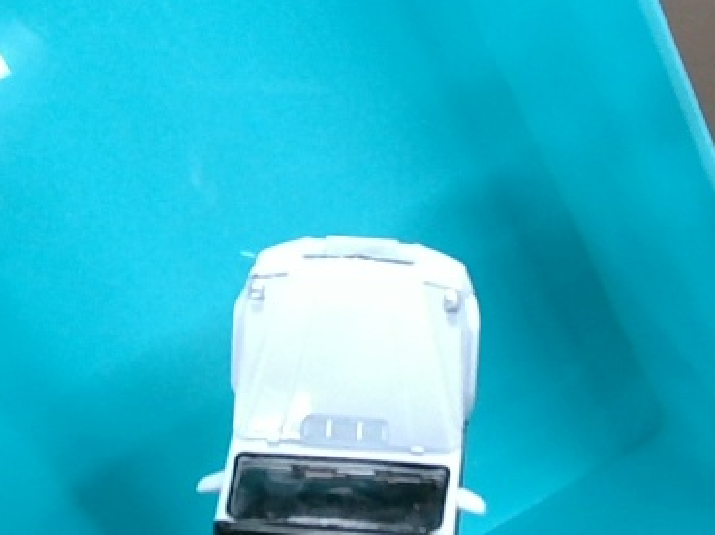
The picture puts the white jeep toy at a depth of 151 mm.
